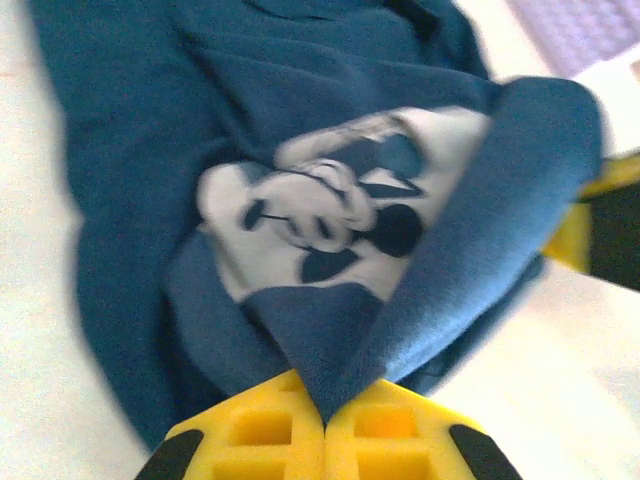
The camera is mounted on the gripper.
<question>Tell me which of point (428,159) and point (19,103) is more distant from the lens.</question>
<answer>point (19,103)</answer>
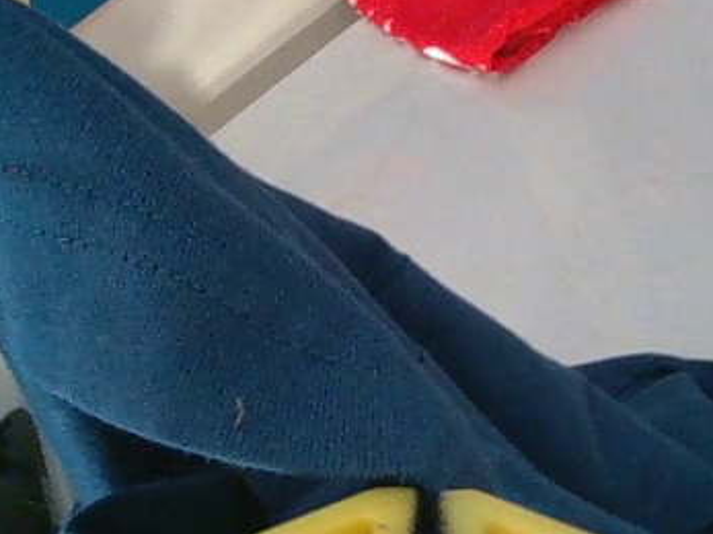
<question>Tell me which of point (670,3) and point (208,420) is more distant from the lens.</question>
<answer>point (670,3)</answer>
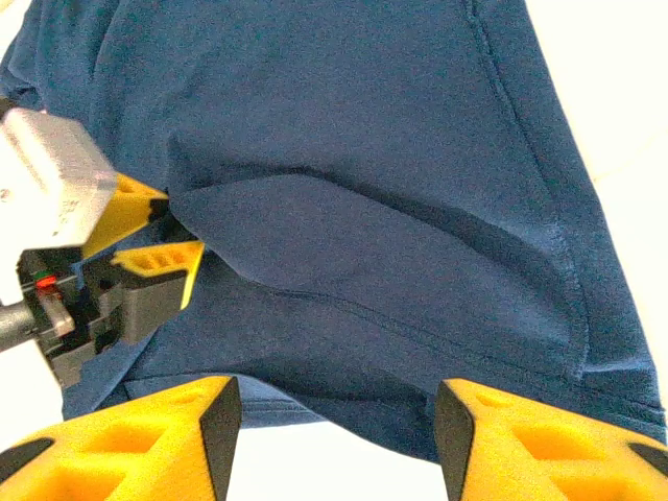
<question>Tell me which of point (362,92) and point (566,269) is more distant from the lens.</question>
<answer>point (362,92)</answer>
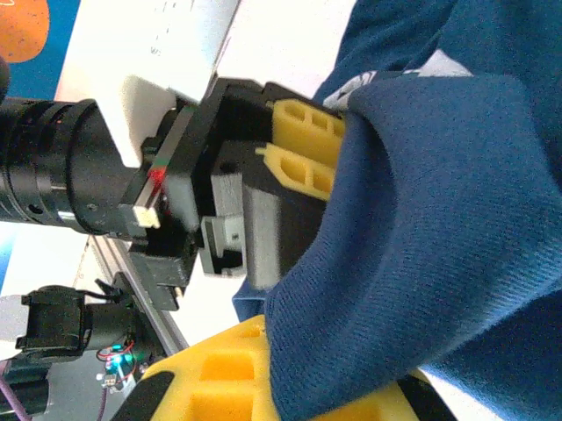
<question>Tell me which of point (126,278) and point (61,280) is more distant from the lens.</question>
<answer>point (61,280)</answer>
